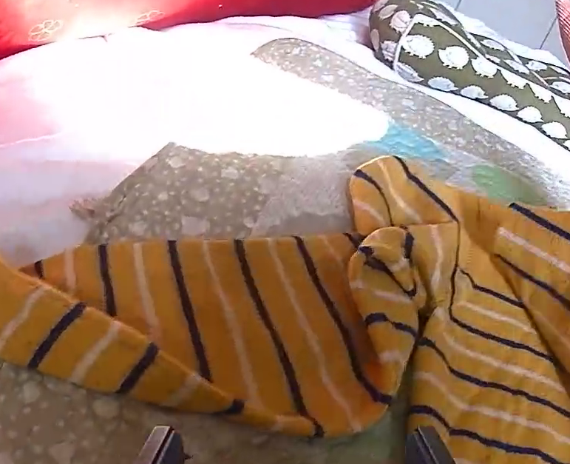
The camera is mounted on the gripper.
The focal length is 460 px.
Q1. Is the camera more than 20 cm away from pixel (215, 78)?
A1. yep

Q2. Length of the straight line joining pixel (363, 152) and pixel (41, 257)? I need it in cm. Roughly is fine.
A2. Somewhere around 29 cm.

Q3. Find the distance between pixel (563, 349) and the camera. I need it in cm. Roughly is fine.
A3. Maybe 27 cm.

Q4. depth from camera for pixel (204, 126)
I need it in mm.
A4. Depth: 371 mm.

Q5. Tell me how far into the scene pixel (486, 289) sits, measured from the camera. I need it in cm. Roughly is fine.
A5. Maybe 31 cm.

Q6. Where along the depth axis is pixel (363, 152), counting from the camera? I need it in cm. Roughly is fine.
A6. Around 41 cm.

